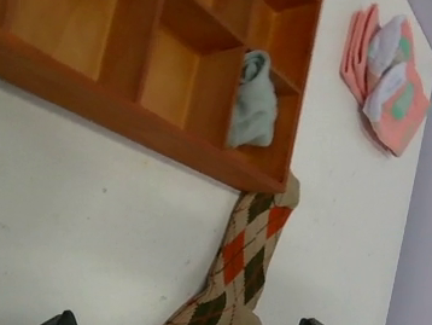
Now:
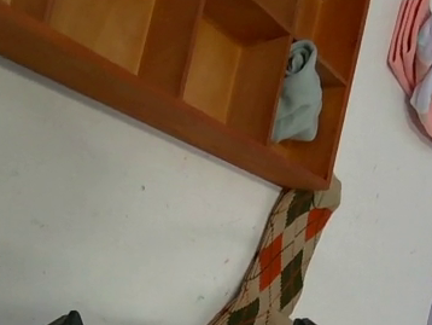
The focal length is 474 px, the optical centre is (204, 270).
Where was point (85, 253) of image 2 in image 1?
[47, 254]
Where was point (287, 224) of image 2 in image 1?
[249, 221]
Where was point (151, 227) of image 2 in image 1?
[113, 229]
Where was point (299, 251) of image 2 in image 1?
[261, 248]
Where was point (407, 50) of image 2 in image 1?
[358, 61]
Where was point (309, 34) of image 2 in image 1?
[263, 45]
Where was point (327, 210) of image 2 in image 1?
[287, 209]
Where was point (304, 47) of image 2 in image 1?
[258, 57]
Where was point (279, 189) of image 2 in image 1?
[238, 192]
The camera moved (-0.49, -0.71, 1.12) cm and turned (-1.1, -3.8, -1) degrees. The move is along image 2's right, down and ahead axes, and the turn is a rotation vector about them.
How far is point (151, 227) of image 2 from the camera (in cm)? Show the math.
In image 1: (113, 229)
Lens distortion: small
Without the rotation = (113, 229) rotated by (1.1, 3.8, 1) degrees = (146, 219)
Shift in y = 219 − 227 = -8 px, too small to triangulate
Depth ≈ 33.0 cm
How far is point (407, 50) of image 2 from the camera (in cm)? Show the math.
In image 1: (358, 61)
Lens distortion: small
Without the rotation = (358, 61) rotated by (1.1, 3.8, 1) degrees = (399, 48)
Shift in x = 399 − 407 = -8 px, too small to triangulate
Depth ≈ 52.4 cm
